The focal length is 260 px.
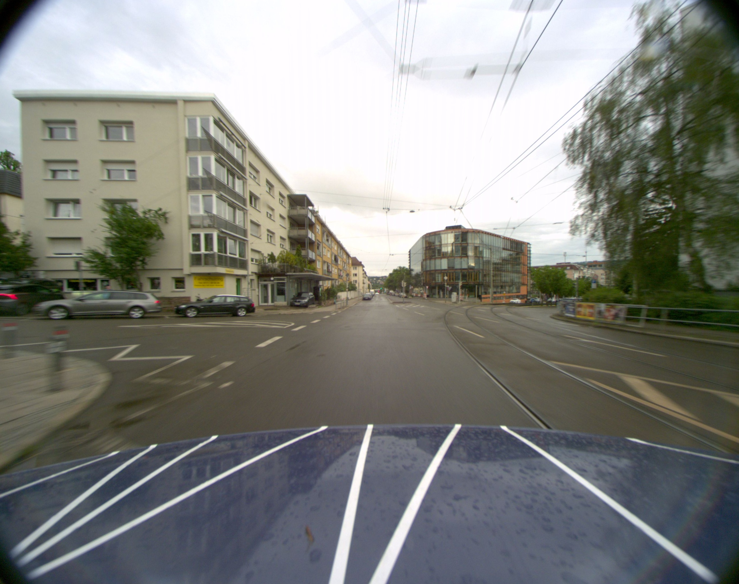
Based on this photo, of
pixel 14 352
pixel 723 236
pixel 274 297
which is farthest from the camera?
pixel 274 297

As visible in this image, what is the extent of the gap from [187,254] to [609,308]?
25.8 metres

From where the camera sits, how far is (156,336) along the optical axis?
931cm

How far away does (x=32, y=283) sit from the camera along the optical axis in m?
15.9

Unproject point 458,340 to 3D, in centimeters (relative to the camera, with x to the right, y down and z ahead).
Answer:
(278, 143, 818)

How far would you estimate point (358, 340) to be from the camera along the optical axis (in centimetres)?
876

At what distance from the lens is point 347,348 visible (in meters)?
7.62

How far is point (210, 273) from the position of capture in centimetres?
1882

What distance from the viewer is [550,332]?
9.94 m

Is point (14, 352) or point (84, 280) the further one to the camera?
point (84, 280)

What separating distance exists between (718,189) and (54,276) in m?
39.9

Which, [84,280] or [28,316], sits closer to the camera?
[28,316]

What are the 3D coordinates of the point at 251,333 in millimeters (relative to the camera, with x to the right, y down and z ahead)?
(-4711, 1511, 10198)

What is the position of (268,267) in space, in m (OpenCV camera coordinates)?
(-10.35, -2.71, 26.11)

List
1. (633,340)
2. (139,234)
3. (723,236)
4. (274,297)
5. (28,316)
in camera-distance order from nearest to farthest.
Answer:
(633,340)
(723,236)
(28,316)
(139,234)
(274,297)

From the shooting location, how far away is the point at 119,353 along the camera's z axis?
6898mm

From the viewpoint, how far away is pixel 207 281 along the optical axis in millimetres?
19758

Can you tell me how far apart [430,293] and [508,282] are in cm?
2357

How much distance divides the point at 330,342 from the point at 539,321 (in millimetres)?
11780

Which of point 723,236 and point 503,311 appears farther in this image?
point 503,311

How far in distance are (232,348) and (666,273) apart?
2168cm

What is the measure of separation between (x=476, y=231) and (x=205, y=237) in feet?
195

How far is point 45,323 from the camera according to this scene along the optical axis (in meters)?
11.4
